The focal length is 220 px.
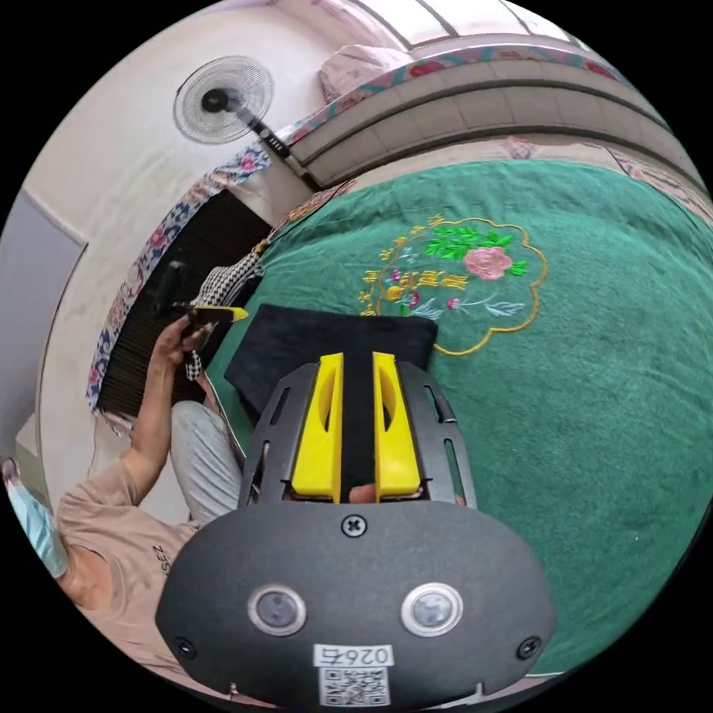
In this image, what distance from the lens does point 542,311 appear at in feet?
0.72

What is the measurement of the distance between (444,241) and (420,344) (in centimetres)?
23.3

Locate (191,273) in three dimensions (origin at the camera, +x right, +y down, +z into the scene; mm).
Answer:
(-1042, -528, 1100)

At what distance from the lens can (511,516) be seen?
6.15 inches

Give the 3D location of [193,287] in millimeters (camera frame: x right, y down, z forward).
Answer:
(-1033, -443, 1131)

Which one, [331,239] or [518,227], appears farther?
[331,239]

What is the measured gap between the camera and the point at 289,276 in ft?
2.37

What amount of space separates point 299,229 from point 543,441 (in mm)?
1079

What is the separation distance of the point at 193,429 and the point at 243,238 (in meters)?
1.31

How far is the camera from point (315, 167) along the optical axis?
135.0 cm

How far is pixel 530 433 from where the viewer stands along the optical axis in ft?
0.60

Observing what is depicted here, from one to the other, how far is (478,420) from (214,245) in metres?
1.62

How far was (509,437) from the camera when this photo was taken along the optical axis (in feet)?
0.65

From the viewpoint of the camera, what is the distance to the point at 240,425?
498 mm

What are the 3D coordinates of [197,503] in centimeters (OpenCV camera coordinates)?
(-40.5, 36.6, 38.9)

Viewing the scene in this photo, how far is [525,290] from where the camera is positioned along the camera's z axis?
0.800 ft

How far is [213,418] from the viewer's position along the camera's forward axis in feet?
1.77

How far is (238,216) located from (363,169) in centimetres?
92.9

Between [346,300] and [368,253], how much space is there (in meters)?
0.14

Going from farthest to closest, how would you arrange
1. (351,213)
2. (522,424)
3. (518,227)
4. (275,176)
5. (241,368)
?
(275,176)
(351,213)
(241,368)
(518,227)
(522,424)

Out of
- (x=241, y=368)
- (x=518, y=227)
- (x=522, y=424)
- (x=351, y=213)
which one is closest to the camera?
(x=522, y=424)

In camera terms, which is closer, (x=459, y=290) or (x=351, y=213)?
(x=459, y=290)

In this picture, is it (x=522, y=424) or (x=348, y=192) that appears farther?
(x=348, y=192)
